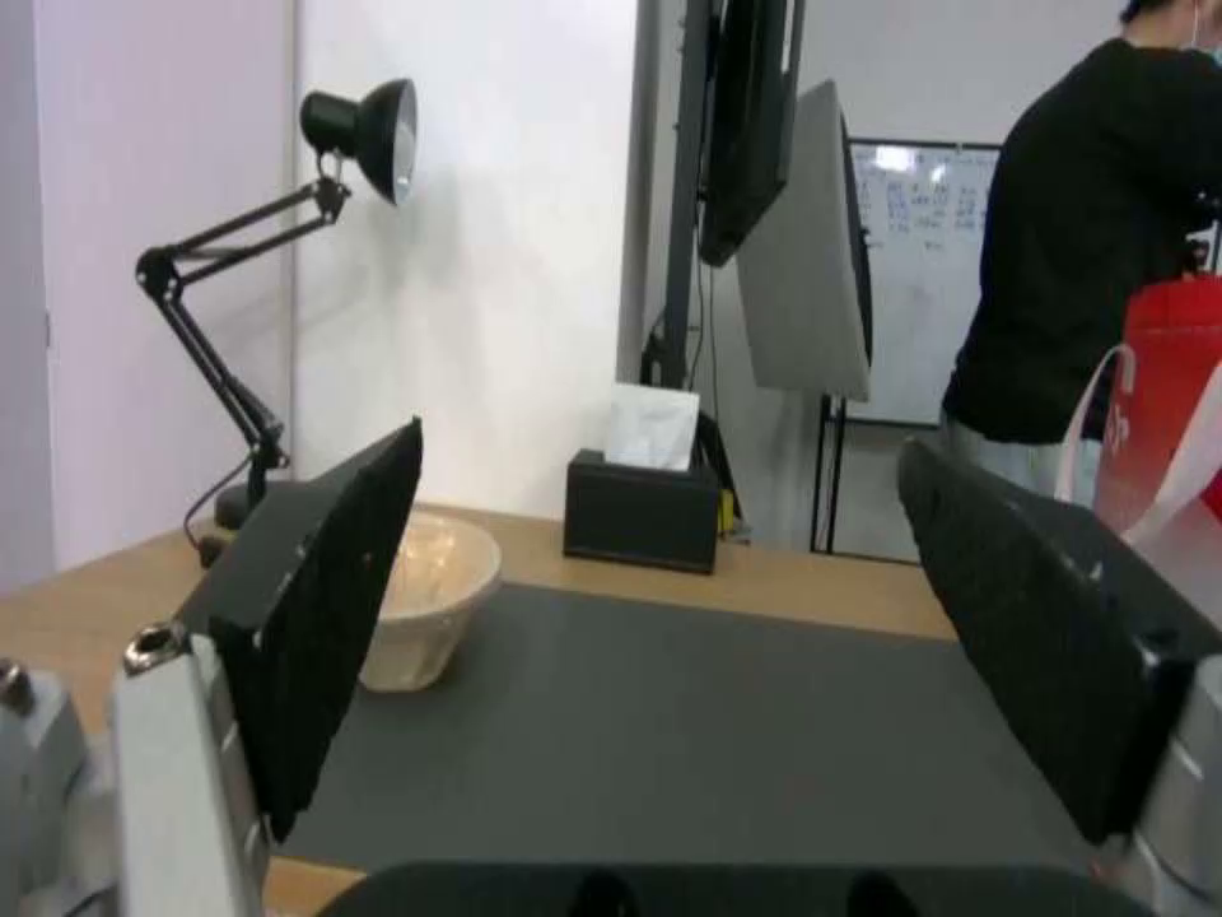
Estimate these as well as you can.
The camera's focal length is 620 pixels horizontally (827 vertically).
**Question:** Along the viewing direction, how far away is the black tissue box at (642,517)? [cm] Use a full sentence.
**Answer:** Along the camera's viewing axis, the black tissue box at (642,517) is 79.2 cm out.

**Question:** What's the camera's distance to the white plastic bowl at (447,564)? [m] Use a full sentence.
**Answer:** The distance between the lens and the white plastic bowl at (447,564) is 0.588 m.

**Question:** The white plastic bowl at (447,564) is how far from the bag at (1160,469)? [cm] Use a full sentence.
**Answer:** The estimated distance from the white plastic bowl at (447,564) to the bag at (1160,469) is 58.0 cm.

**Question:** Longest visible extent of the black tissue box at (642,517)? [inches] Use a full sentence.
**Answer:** The object referred to as the black tissue box at (642,517) is roughly 7.6 in long.

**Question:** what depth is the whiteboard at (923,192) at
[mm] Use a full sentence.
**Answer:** Measured from the camera, the whiteboard at (923,192) is 2581 mm away.

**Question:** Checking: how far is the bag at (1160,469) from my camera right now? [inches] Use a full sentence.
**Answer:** From the viewpoint of this photo, the bag at (1160,469) is 17.6 in away.

